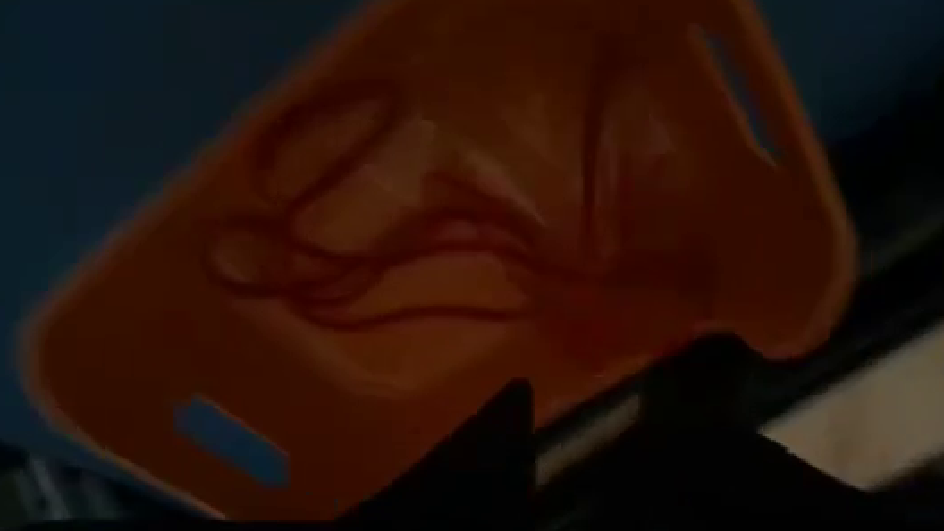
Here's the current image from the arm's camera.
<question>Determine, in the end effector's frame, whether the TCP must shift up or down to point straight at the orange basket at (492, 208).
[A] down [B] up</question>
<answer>[B]</answer>
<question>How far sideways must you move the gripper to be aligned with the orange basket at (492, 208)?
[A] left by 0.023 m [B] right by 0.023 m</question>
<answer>[A]</answer>
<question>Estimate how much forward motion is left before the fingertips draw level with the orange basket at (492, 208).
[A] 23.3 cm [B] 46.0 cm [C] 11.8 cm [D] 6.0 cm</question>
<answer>[D]</answer>
